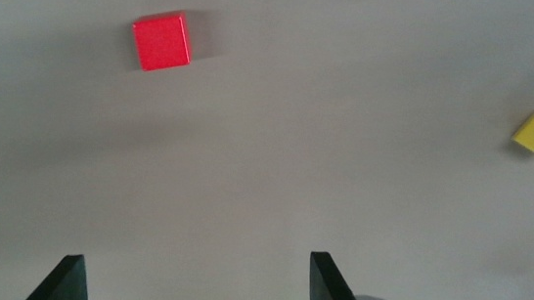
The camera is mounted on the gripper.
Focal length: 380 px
Q1. If a tag for the gripper must sit beside it facing the red block at 162,41, should it go on the gripper's right or left side?
A1. Left

Q2. Does the left side of the frame lie nearer to the red block at 162,41 than the right side does?
A2. Yes

